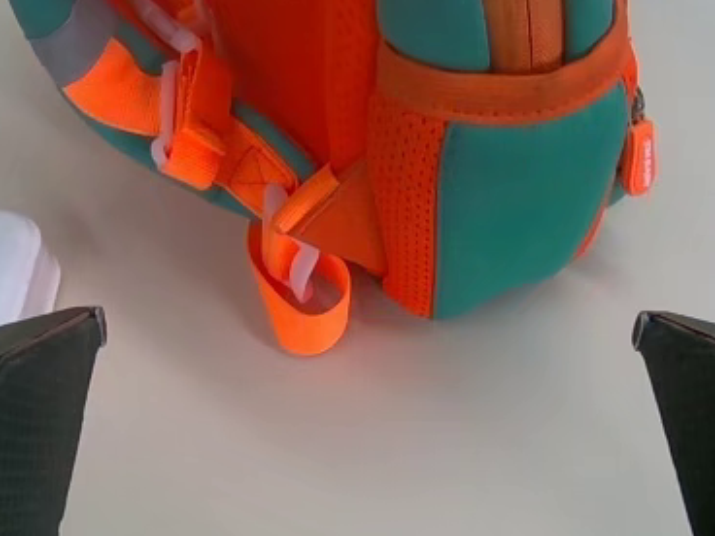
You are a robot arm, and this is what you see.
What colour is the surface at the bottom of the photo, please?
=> Light grey
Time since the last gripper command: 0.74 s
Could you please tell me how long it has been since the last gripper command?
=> 0.74 s
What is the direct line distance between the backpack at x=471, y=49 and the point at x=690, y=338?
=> 9.9 cm
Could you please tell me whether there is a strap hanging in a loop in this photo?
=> Yes, a strap forms a loop near the middle of the photo.
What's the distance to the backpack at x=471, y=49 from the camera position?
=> 17.2 cm
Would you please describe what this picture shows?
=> A teal and orange backpack lies on a pale surface, with part of a white object at the left and two dark gripper fingers at the lower edges.
